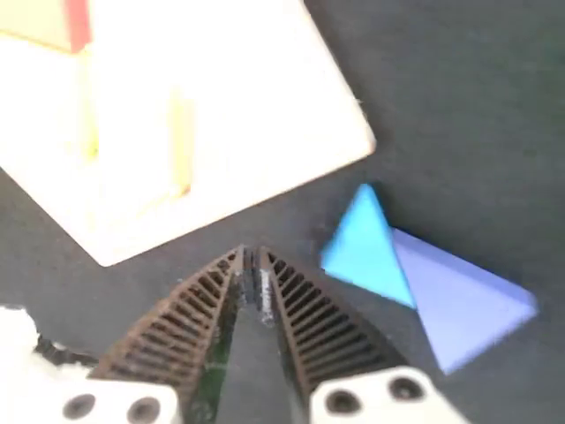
Question: How far away does the surface at 318,127 sit from the point where this was shot (inches)? A rough figure will do.
Answer: 5

Question: how far is the surface at 387,151 from the surface at 190,227 in real life
I need it in inches. A rough figure will do.
Answer: 3

Question: Distance of the surface at 237,22 relative to the surface at 559,96 (inches)? A rough figure will do.
Answer: 3

